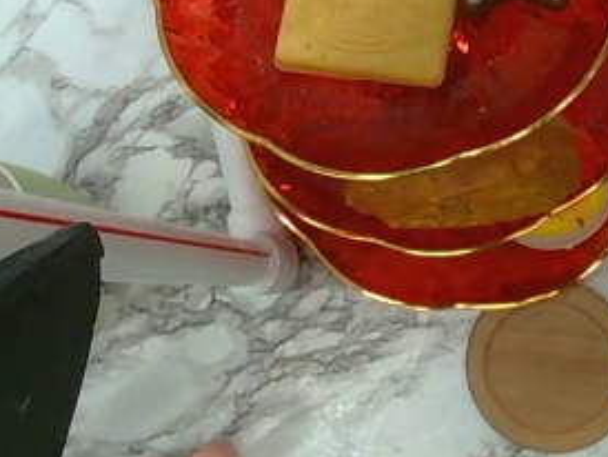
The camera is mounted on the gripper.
The spot at (x=367, y=23) — depth?
Approx. 27.3 cm
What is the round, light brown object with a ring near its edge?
It looks like a round wooden coaster or lid.
What's the range from the camera to the surface at (x=180, y=171)?
Approx. 54.2 cm
How far does the surface at (x=280, y=176) lie from the point of view of this shot?
Approx. 37.3 cm
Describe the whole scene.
Several see-through red dishes with wavy gold rims overlap above a white and grey marble-patterned surface, with a flat yellowish block on the top one. A round wooden piece lies at the lower right, and a whitish bar with a red stripe comes in from the left. A dark gripper part shows at the left edge.
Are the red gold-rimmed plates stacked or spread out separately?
They are stacked, overlapping one another.
